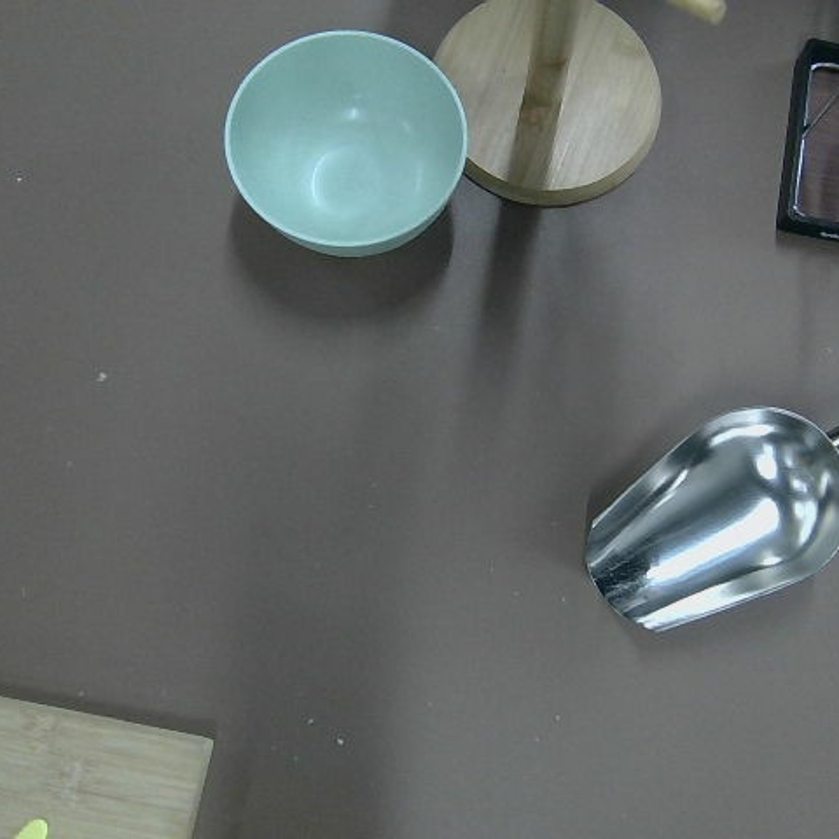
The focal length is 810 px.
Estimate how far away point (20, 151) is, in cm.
49.9
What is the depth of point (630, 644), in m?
0.456
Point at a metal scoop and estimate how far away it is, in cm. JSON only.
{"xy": [741, 514], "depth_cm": 44.7}
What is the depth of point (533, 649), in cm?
45.2
